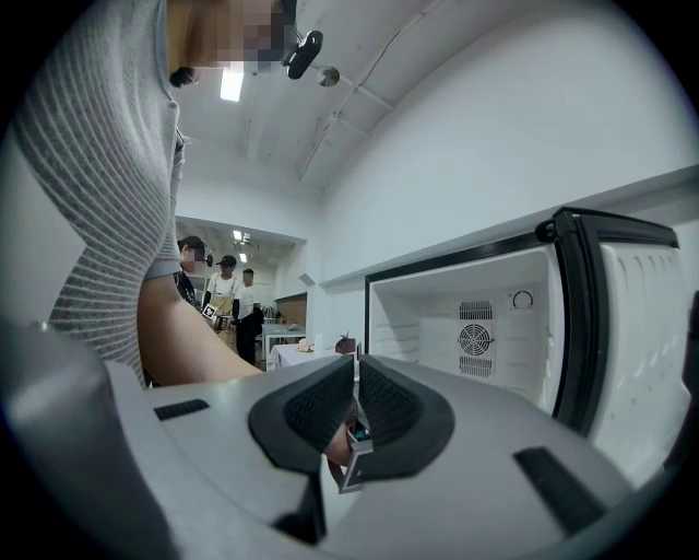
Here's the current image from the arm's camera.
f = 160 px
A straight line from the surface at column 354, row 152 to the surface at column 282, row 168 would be one hundred nineteen centimetres long.
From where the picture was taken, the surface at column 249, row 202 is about one hundred ninety-one centimetres away.
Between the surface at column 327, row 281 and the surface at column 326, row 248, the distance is forty-four centimetres.
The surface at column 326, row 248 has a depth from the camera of two hundred thirteen centimetres.
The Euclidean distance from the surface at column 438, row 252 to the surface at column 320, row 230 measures one hundred eighty-five centimetres.
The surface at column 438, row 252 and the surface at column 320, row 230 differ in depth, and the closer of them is the surface at column 438, row 252.
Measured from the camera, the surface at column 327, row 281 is two hundred one centimetres away.
